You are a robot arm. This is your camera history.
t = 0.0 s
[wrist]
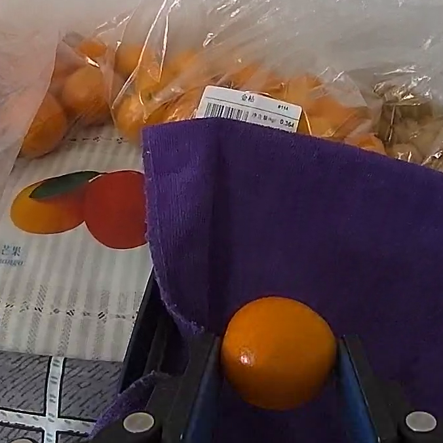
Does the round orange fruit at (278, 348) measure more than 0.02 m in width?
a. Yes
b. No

a.

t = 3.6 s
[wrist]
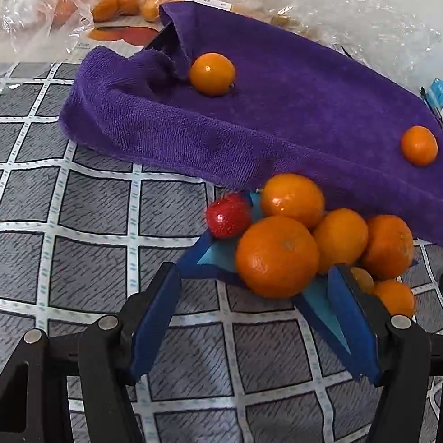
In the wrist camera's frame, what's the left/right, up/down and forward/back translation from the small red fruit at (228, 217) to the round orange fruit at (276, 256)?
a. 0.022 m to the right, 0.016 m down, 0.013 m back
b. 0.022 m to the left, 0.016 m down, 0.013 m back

a.

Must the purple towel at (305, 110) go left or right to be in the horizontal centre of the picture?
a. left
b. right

a.

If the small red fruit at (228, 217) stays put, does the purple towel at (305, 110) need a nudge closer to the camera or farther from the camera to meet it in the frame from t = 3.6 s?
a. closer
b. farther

a.

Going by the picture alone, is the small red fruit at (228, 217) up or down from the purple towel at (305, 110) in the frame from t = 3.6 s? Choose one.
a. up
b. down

b.

